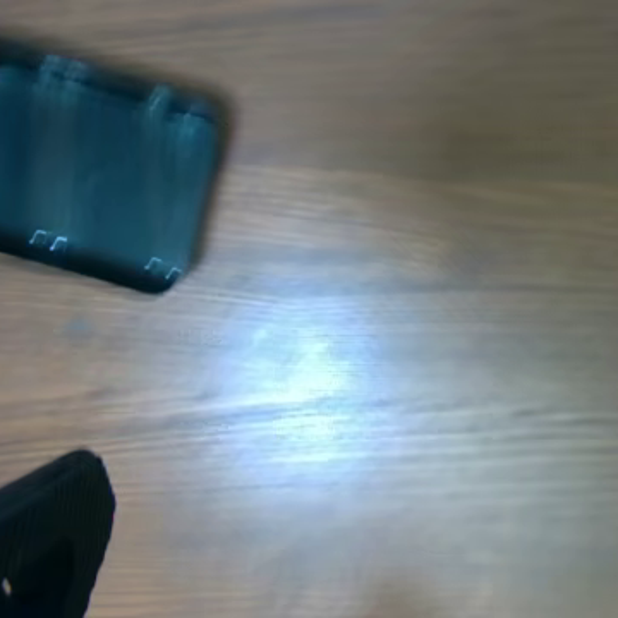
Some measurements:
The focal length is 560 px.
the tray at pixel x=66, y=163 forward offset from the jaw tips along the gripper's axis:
13 in.
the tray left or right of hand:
Left.
